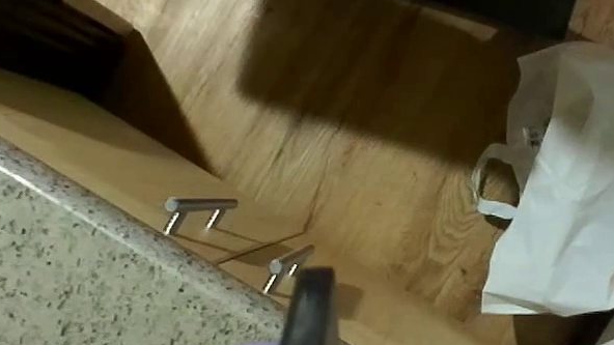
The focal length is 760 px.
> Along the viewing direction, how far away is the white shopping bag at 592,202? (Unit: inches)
35.5 in
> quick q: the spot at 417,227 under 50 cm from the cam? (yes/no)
No
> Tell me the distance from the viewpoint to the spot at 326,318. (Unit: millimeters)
134 mm
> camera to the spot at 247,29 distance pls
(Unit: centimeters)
123.9 cm
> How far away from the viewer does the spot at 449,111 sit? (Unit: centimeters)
119.8 cm
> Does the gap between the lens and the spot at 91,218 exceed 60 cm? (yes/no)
No
